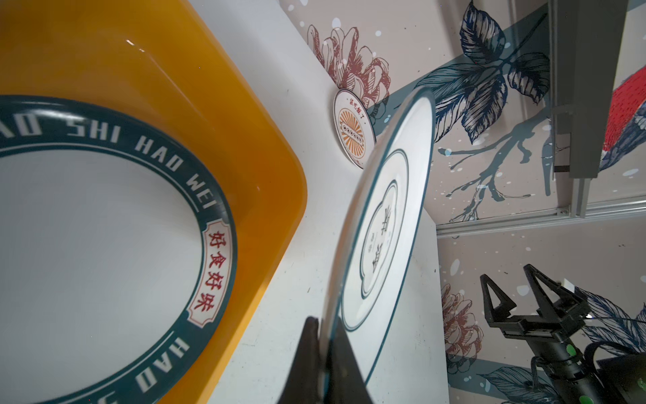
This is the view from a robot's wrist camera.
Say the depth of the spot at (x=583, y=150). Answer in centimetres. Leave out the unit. 38.1
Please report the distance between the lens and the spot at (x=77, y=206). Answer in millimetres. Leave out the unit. 140
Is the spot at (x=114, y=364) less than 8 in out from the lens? Yes.
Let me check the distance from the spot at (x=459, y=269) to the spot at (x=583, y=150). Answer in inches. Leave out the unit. 23.7
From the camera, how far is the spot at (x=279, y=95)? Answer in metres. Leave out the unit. 0.364
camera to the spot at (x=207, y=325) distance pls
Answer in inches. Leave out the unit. 6.6
